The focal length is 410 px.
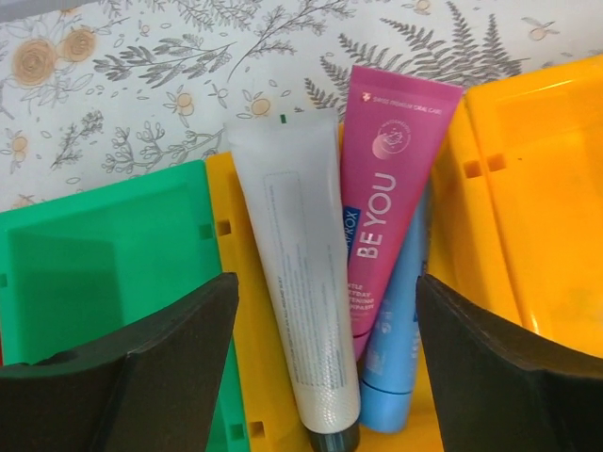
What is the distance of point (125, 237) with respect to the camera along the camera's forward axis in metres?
0.283

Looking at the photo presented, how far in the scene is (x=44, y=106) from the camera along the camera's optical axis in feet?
1.066

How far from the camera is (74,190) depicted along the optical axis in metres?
0.309

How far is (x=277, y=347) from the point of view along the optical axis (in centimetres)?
19.6

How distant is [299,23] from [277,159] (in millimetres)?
152

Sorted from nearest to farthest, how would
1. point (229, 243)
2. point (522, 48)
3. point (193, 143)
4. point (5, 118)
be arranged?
point (229, 243)
point (522, 48)
point (193, 143)
point (5, 118)

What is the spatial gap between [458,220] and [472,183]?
25mm

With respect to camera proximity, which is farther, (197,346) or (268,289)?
(268,289)

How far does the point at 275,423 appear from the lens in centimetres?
17.9

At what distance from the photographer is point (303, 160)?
0.568 ft

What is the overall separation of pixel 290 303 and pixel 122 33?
25.7 centimetres

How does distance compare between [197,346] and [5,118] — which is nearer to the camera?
[197,346]

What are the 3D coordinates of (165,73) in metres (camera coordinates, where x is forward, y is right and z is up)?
(0.301, -0.098, 0.110)

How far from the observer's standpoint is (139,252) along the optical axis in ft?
0.928

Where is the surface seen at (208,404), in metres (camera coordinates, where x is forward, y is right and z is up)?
(0.117, -0.026, -0.051)

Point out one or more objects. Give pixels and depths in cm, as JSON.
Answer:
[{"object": "yellow bin", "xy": [256, 366], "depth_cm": 17.7}]

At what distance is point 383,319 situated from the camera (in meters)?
0.208

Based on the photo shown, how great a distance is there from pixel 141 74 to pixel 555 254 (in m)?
0.303
